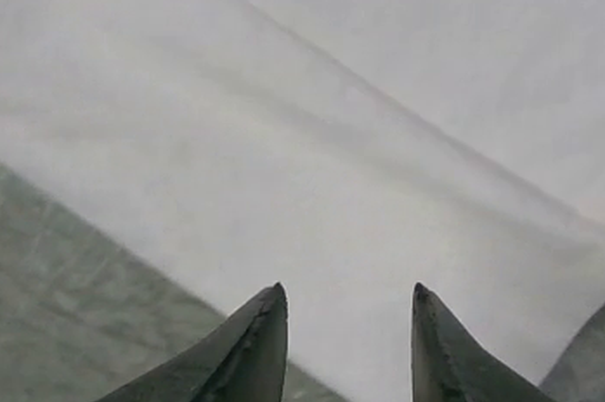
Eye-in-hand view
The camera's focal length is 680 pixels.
[request] Looking down the gripper's axis, how far ahead of the tips is the white cloth at column 66, row 44? Roughly is fine.
[reply] Still 5 in.
[request] Is the white cloth at column 66, row 44 located on the left relative to the gripper in this image?
[reply] yes
